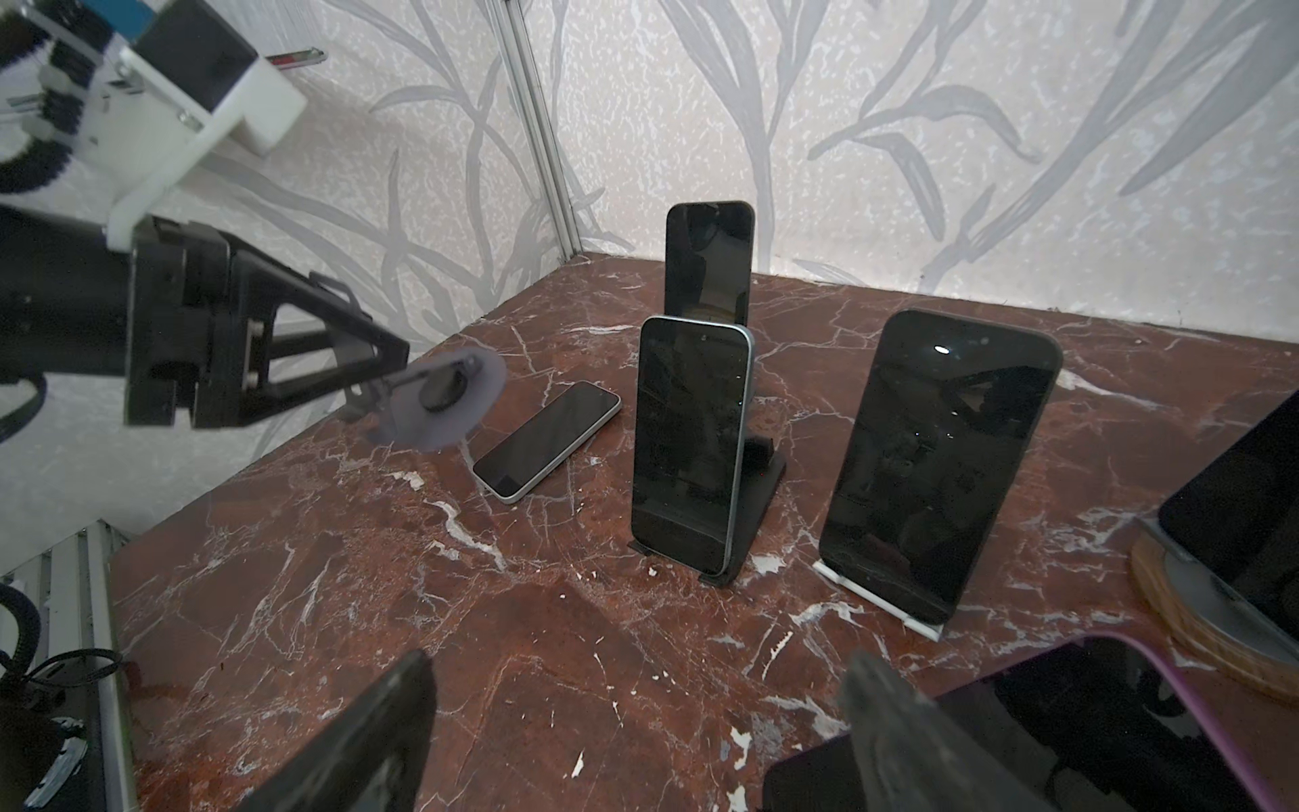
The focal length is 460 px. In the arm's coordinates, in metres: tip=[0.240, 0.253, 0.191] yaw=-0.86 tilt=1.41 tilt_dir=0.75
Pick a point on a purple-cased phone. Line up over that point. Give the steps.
Purple-cased phone: at (1054, 738)
Spot straight below the gripper: below the image
Error right in the image ≈ 0.098 m
Error up in the image ≈ 0.001 m
Image right, in the arm's axes = (cos(yaw), sin(yaw)) = (cos(-0.86), sin(-0.86)) = (0.652, -0.758)
Image up, in the arm's axes = (-sin(yaw), cos(yaw)) = (0.758, 0.652)
Move = error right × image right + error up × image up = 0.098 × (0.652, -0.758) + 0.001 × (0.758, 0.652) = (0.065, -0.074) m
Target = tip + move = (0.240, 0.253) + (0.065, -0.074) = (0.305, 0.179) m
Length of the move = √(0.065² + (-0.074)²) = 0.098 m
Lined up before the move (within 0.02 m)? 0.098 ≥ 0.02, so no
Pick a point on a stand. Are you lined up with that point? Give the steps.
Stand: at (756, 509)
Spot straight below the gripper: below the image
Error right in the image ≈ 0.056 m
Error up in the image ≈ 0.181 m
Image right, in the arm's axes = (cos(yaw), sin(yaw)) = (cos(-0.86), sin(-0.86)) = (0.652, -0.758)
Image up, in the arm's axes = (-sin(yaw), cos(yaw)) = (0.758, 0.652)
Move = error right × image right + error up × image up = 0.056 × (0.652, -0.758) + 0.181 × (0.758, 0.652) = (0.174, 0.076) m
Target = tip + move = (0.240, 0.253) + (0.174, 0.076) = (0.414, 0.329) m
Length of the move = √(0.174² + 0.076²) = 0.190 m
Lined up (within 0.02 m)? 0.190 ≥ 0.02, so no
